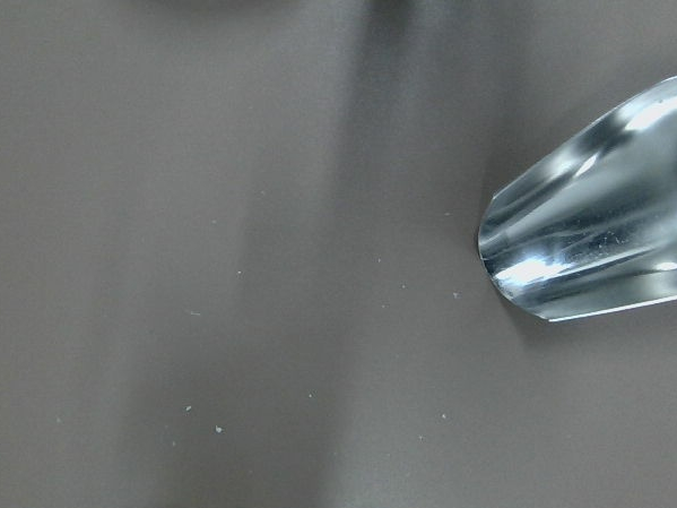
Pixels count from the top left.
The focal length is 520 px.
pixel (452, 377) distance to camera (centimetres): 27.7
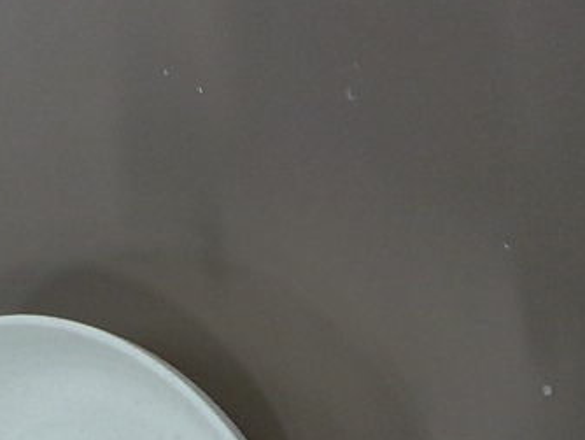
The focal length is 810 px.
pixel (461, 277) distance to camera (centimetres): 23.8
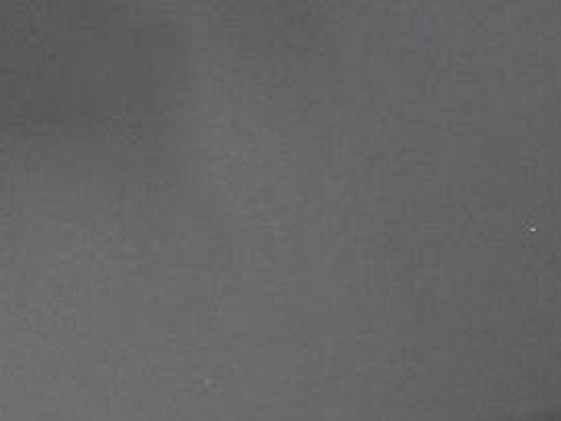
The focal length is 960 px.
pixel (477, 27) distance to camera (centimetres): 38.5
